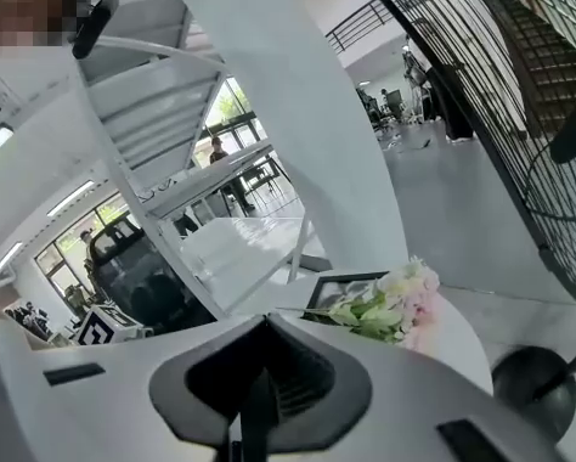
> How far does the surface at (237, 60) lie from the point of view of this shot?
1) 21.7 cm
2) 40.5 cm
2) 40.5 cm
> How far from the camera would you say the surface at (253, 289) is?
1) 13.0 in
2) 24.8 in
2) 24.8 in
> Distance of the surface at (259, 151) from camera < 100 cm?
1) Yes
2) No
1) Yes
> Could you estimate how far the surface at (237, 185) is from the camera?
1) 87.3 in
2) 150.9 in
2) 150.9 in
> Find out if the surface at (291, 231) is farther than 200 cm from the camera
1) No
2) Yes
1) No
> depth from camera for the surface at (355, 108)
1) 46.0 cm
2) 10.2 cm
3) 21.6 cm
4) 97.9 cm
1) 46.0 cm
